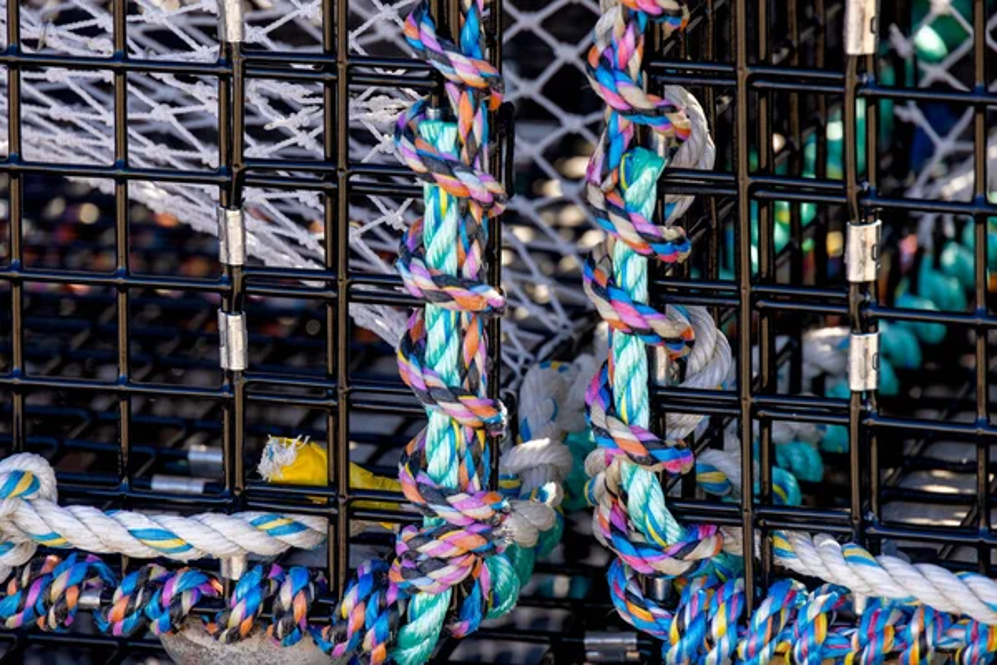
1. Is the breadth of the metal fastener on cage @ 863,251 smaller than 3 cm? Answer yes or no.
yes
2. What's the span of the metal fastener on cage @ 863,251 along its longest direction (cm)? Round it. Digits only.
2
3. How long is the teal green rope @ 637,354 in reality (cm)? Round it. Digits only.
14
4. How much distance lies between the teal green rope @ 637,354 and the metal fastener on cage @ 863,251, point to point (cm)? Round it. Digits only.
9
